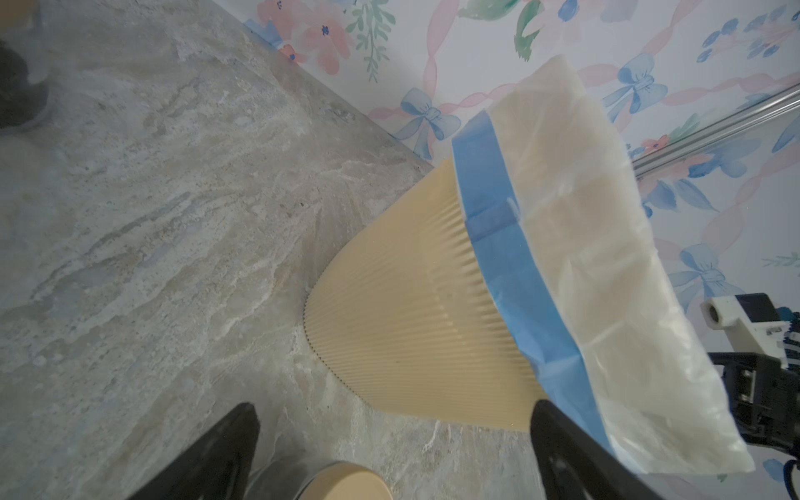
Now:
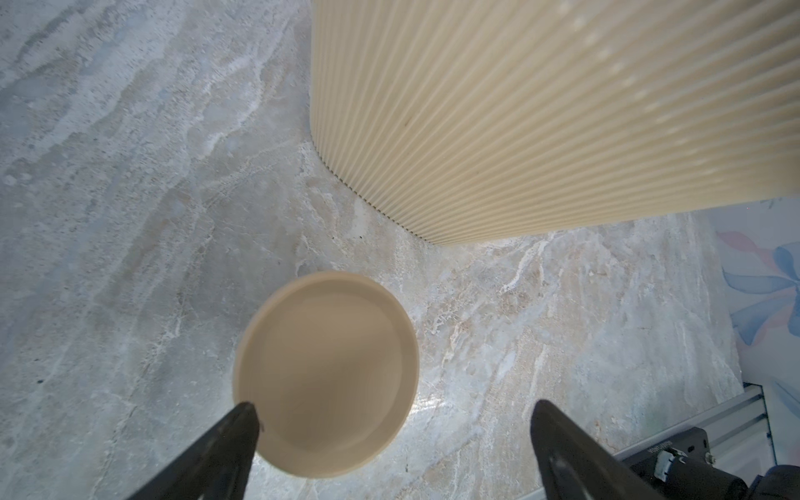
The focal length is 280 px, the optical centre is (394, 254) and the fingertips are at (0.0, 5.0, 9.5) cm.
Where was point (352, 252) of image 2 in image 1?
[320, 421]
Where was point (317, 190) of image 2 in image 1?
[301, 366]
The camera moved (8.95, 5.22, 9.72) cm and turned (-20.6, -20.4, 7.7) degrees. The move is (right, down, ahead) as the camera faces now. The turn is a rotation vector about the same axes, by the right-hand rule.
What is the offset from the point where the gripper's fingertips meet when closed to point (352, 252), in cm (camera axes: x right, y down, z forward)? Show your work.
In image 1: (320, 421)
Lens distortion: small
With the camera's turn undone = (320, 421) rotated by (20.6, 20.4, -7.7) degrees = (439, 303)
Shift in x = 439 - 352 = 87 px
Pixels from centre = 439 - 394 = 45 px
Depth = (focal length * move right - pixels from centre * move ahead) / shift = (280 * 8.95 - 45 * 9.72) / 87 = (2506 - 437.4) / 87 = 2068.6 / 87 = 23.8 cm
Right of the camera = (x - centre x) * depth / focal length = (352 - 394) * 23.8 / 280 = -3.6 cm
Down from the camera = (y - centre y) * depth / focal length = (252 - 254) * 23.8 / 280 = -0.2 cm
From the fingertips = (right, down, depth) - fingertips = (-3.6, -0.2, 23.8) - (0.0, 5.0, 9.5) = (-3.6, -5.2, 14.3) cm
Between the fingers? no
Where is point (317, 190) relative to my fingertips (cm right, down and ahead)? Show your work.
In image 1: (301, 366)
Lens distortion: small
With the camera's turn undone = (301, 366) rotated by (20.6, 20.4, -7.7) degrees = (415, 261)
Shift in x = 415 - 317 = 98 px
Pixels from centre = 415 - 394 = 21 px
Depth = (focal length * move right - pixels from centre * move ahead) / shift = (280 * 8.95 - 21 * 9.72) / 98 = (2506 - 204.12) / 98 = 2301.88 / 98 = 23.5 cm
Right of the camera ~ -6.5 cm
Down from the camera ~ -5.1 cm
From the fingertips = (right, down, depth) - fingertips = (-6.5, -5.1, 23.5) - (0.0, 5.0, 9.5) = (-6.5, -10.1, 14.0) cm
Between the fingers? no
